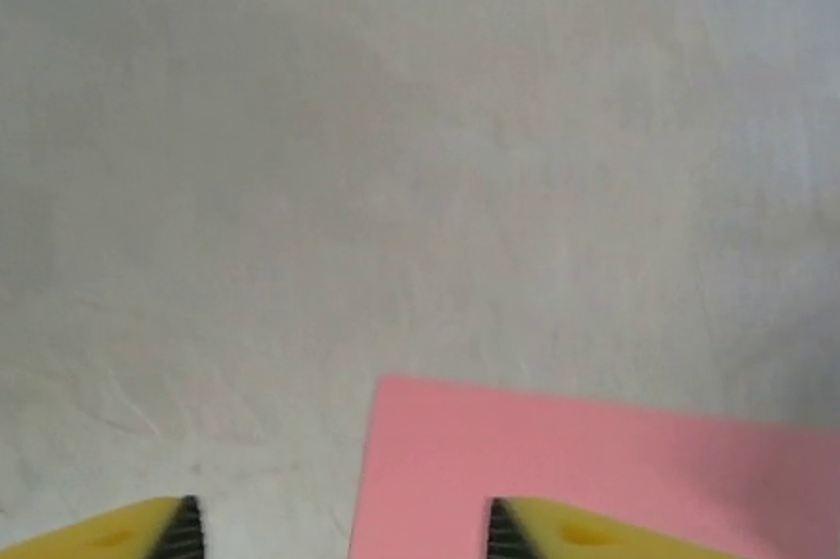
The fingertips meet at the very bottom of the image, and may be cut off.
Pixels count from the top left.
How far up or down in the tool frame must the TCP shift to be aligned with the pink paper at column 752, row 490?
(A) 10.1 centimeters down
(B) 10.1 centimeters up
(A) 10.1 centimeters down

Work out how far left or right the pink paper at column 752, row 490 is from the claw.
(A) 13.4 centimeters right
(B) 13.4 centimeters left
(A) 13.4 centimeters right

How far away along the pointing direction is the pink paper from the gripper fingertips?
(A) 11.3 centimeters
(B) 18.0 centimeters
(A) 11.3 centimeters

